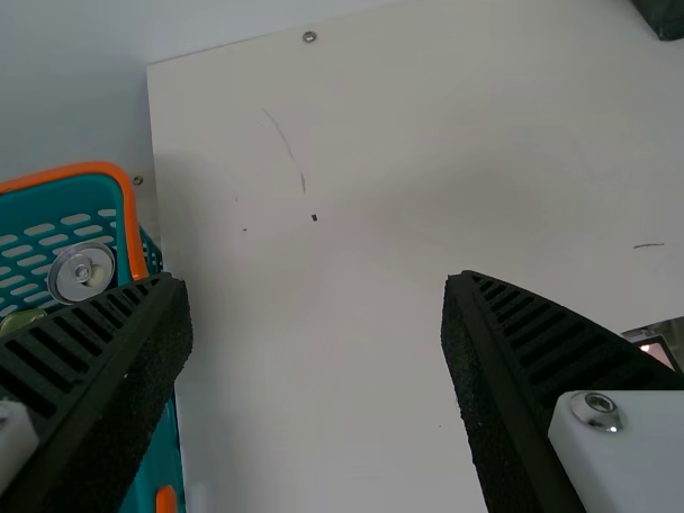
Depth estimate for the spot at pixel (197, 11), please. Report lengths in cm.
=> 40.5 centimeters or so.
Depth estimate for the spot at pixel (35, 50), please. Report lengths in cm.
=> 40.0 centimeters or so.
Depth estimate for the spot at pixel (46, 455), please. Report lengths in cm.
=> 6.5 centimeters or so.
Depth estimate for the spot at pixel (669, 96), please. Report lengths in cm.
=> 37.4 centimeters or so.
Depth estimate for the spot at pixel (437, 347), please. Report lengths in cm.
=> 31.2 centimeters or so.
